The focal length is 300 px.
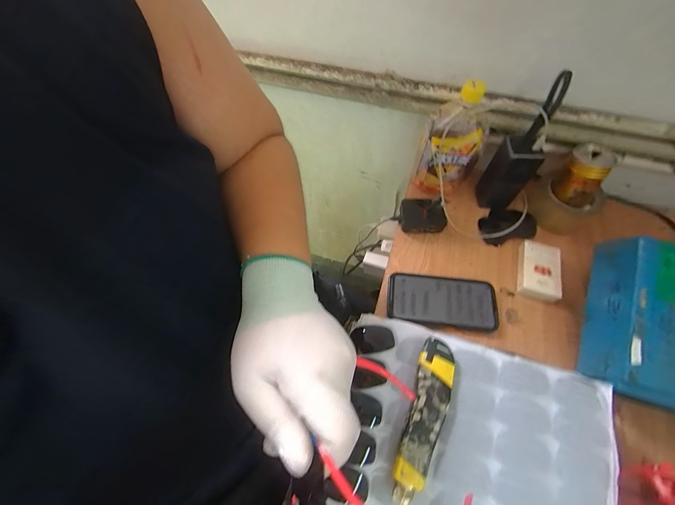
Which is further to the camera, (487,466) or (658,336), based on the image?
(658,336)

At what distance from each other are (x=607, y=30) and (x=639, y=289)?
1.081 feet

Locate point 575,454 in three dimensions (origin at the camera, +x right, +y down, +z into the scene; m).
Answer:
(0.244, 0.207, 0.311)

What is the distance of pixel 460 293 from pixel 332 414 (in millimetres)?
364

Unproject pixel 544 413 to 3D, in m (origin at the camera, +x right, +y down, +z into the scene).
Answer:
(0.225, 0.176, 0.331)

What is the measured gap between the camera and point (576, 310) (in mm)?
486

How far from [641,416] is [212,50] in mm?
651

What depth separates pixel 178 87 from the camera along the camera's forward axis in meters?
0.21

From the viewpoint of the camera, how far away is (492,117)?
1.689 ft

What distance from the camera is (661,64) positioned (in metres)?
0.41

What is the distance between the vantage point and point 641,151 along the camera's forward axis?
0.49 m

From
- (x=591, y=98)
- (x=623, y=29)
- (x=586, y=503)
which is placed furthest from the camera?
(x=591, y=98)

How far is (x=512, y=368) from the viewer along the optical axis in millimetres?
350

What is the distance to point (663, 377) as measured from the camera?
1.146 feet

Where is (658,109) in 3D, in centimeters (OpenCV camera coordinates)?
(49.5, -22.1, 46.9)

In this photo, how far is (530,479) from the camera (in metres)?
0.30

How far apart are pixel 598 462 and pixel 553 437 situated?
4.1 centimetres

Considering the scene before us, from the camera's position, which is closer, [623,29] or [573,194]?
[623,29]

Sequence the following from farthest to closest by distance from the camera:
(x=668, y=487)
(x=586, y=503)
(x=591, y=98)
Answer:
(x=591, y=98) > (x=668, y=487) > (x=586, y=503)

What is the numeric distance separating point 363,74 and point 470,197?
0.30m

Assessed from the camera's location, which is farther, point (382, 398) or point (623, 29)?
point (623, 29)

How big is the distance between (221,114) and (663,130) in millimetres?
619

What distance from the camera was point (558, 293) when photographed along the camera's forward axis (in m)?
0.47
